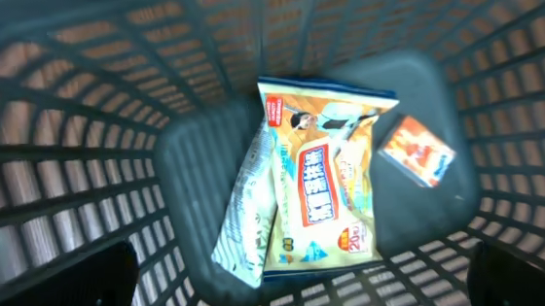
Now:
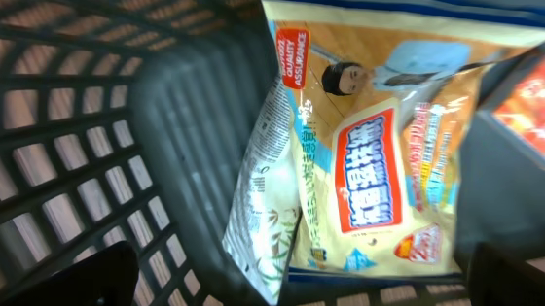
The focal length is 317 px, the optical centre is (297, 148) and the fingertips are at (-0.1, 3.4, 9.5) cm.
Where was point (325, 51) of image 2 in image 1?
[291, 107]
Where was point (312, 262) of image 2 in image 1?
[283, 256]
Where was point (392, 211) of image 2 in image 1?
[333, 209]
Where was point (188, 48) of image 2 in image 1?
[198, 113]
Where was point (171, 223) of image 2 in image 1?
[175, 238]
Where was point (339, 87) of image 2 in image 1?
[299, 125]
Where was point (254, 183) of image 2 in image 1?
[246, 192]
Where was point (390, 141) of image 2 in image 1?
[328, 163]
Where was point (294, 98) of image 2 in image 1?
[275, 131]
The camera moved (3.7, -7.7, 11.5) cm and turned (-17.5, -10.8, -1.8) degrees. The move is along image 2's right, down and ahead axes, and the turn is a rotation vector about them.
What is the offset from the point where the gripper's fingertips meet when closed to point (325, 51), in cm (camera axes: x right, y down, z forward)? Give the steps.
Same point in image 1: (291, 107)
Lens distortion: small
Without the rotation = (291, 107) rotated by (17.5, 10.8, 1.8) degrees = (357, 0)
Shift in y = 0 - 51 = -51 px
Pixels from centre = 0 - 148 = -148 px
Depth = (focal length × move down - pixels from centre × move ahead) / shift = (317 × (-7.7) - (-148) × 11.5) / (-51) = (-2440.9 - (-1702)) / (-51) = -738.9 / (-51) = 14.5 cm
Right of the camera = (x - centre x) × depth / focal length = (325 - 297) × 14.5 / 317 = 1.3 cm
Down from the camera = (y - centre y) × depth / focal length = (51 - 148) × 14.5 / 317 = -4.4 cm
Offset = (right, down, depth) - fingertips = (1.3, -4.4, 14.5) - (-0.1, 3.4, 9.5) = (1.4, -7.8, 5.0) cm
Would the fingertips close on that exact spot? no
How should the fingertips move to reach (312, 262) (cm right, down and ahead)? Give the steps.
Same point in image 1: (283, 256)
Lens distortion: small
Without the rotation = (283, 256) rotated by (17.5, 10.8, 1.8) degrees = (341, 156)
Shift in y = 156 - 262 = -106 px
Pixels from centre = 156 - 148 = 8 px
Depth = (focal length × move down - pixels from centre × move ahead) / shift = (317 × (-7.7) - 8 × 11.5) / (-106) = (-2440.9 - 92) / (-106) = -2532.9 / (-106) = 23.9 cm
Right of the camera = (x - centre x) × depth / focal length = (312 - 297) × 23.9 / 317 = 1.1 cm
Down from the camera = (y - centre y) × depth / focal length = (262 - 148) × 23.9 / 317 = 8.6 cm
Offset = (right, down, depth) - fingertips = (1.1, 8.6, 23.9) - (-0.1, 3.4, 9.5) = (1.2, 5.2, 14.4) cm
Would the fingertips close on that exact spot? no
